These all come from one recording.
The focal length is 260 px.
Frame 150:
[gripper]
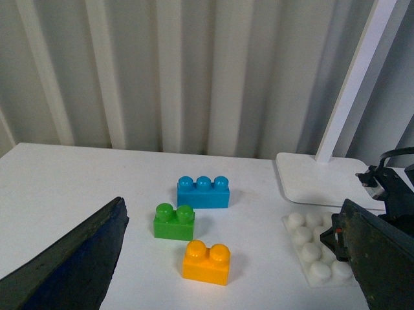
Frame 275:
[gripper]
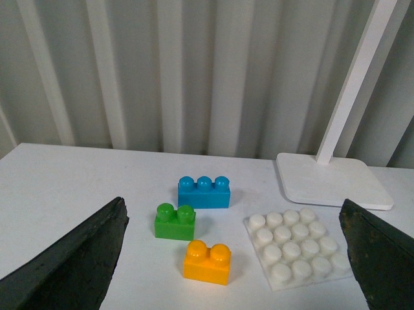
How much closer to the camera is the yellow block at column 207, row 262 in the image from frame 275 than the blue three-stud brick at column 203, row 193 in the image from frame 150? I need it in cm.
11.7
